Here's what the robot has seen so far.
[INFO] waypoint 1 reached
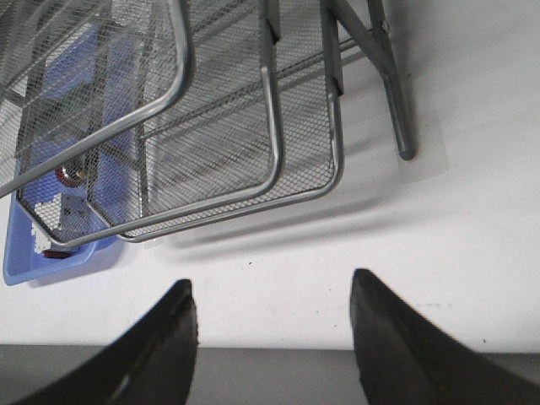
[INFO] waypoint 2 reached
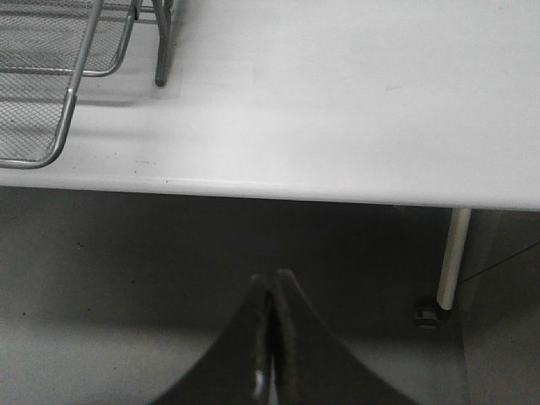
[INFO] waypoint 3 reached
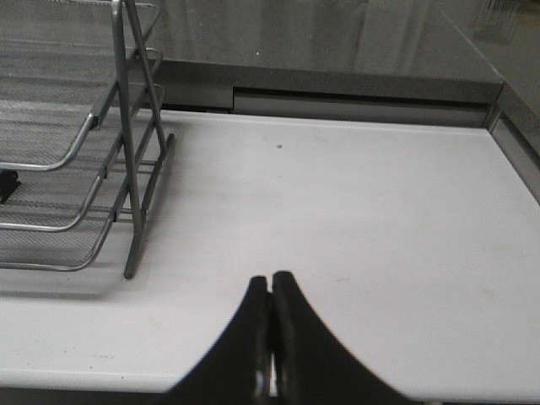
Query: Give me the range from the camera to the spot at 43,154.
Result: It's about 365 millimeters away.
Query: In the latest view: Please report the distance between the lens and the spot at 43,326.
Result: The camera is 417 millimeters from the spot at 43,326.
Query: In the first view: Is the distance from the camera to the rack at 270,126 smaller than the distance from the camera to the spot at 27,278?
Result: yes
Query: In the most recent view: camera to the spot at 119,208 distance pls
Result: The depth is 445 millimeters.
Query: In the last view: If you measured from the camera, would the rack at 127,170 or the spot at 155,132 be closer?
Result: I'd say the rack at 127,170.
